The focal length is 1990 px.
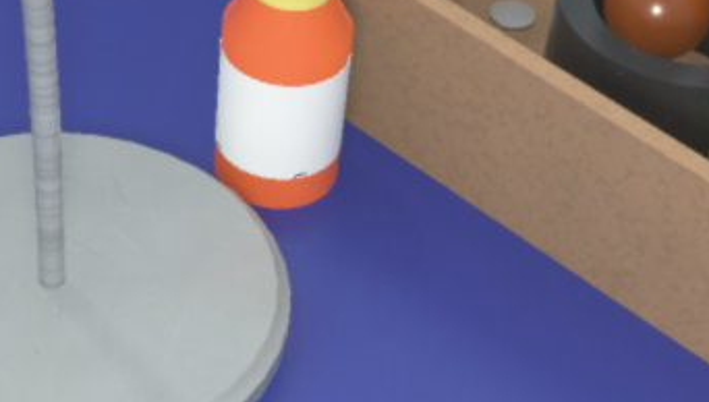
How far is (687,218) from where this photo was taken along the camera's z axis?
0.69m

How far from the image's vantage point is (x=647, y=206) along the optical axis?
0.70 metres

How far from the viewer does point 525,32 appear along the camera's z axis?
2.772ft

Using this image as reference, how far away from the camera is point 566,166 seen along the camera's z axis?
2.357ft

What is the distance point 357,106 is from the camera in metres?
0.79

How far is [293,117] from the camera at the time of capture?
28.50 inches

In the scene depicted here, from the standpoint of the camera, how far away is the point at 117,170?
73.5cm

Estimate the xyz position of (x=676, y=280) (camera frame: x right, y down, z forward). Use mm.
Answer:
(115, 28, 706)

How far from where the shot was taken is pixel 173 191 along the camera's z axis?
729 millimetres

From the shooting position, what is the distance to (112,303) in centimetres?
68.5
